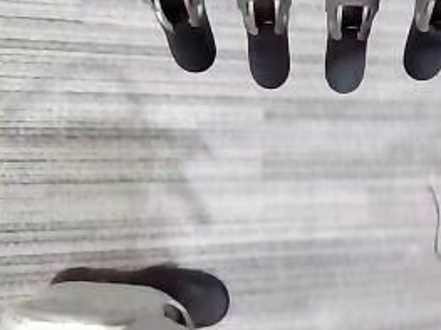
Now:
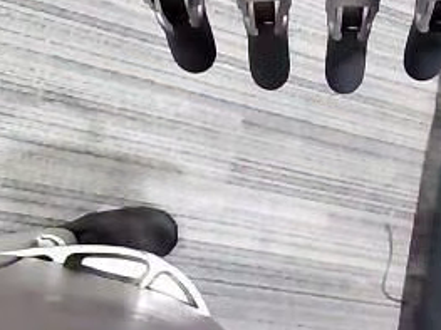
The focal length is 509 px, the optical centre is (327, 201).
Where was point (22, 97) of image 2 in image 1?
[48, 140]
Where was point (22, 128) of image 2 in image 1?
[55, 170]
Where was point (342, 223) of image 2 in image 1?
[383, 196]
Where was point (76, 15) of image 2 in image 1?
[77, 45]
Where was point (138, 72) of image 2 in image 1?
[151, 89]
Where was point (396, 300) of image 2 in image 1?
out of view
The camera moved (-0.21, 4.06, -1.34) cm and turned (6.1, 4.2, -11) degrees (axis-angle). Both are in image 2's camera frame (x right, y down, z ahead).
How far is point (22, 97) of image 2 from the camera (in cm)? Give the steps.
Same point in image 1: (48, 140)
Lens distortion: small
With the camera's turn undone = (48, 140) rotated by (-6.1, -4.2, 11) degrees = (14, 136)
Parallax in y = 136 − 97 = 39 px
Pixels from centre = 136 − 201 = -65 px
Depth = (focal length × move down − pixels from centre × move ahead) ÷ parallax = (509 × 4.06 − (-65) × (-1.34)) ÷ 39 = (2066.54 − 87.1) ÷ 39 = 1979.44 ÷ 39 = 50.8 cm
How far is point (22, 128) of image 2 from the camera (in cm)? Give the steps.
Same point in image 1: (55, 170)
Lens distortion: small
With the camera's turn undone = (55, 170) rotated by (-6.1, -4.2, 11) degrees = (13, 167)
Parallax in y = 167 − 128 = 39 px
Pixels from centre = 167 − 201 = -34 px
Depth = (focal length × move down − pixels from centre × move ahead) ÷ parallax = (509 × 4.06 − (-34) × (-1.34)) ÷ 39 = (2066.54 − 45.56) ÷ 39 = 2020.98 ÷ 39 = 51.8 cm
